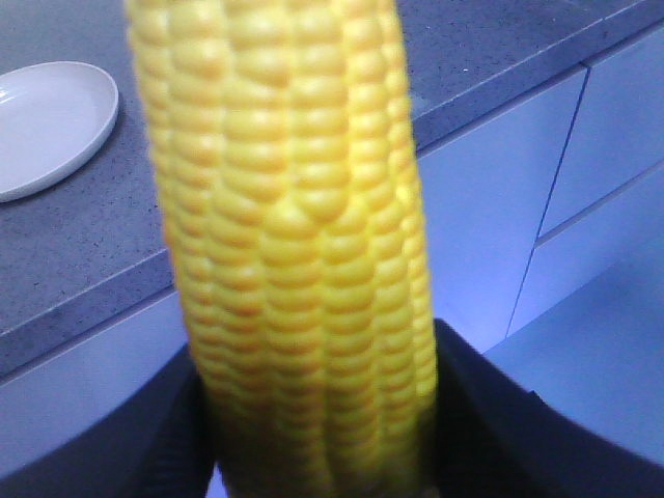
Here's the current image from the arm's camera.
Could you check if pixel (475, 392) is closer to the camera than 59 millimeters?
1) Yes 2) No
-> 2) No
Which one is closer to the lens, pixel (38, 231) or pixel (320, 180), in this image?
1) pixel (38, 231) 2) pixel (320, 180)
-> 2) pixel (320, 180)
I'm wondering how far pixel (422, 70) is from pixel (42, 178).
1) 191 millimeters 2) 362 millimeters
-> 2) 362 millimeters
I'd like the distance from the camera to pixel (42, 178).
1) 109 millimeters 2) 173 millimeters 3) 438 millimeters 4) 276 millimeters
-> 3) 438 millimeters
